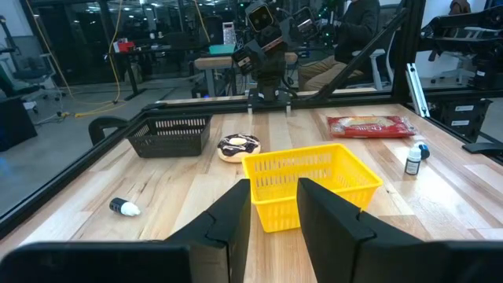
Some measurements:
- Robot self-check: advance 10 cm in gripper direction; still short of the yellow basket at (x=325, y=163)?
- yes
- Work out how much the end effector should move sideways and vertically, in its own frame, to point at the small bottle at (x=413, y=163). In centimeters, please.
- 23.7 cm right / 10.8 cm down
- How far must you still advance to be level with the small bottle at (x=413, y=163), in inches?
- 10.4 in
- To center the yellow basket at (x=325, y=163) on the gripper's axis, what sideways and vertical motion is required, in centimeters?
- 10.1 cm right / 10.7 cm down
